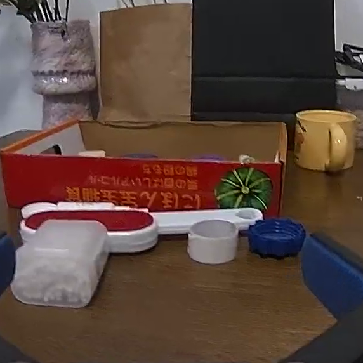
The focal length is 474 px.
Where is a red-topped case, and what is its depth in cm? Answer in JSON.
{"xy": [131, 221], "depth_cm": 43.4}
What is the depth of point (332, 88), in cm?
75.8
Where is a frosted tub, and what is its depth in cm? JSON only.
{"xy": [61, 268], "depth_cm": 33.3}
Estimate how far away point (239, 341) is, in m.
0.286
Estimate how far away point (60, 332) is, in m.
0.304
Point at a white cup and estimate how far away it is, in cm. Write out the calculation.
Position in the image: (212, 241)
Opposite edges: (187, 243), (237, 243)
Size in the image = 237 − 187 = 50 px
True size ≈ 4.4 cm
Depth = focal length × true size / size in the image = 474 × 4.4 / 50 = 41.7 cm
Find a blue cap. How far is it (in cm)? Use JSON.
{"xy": [277, 238], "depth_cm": 39.9}
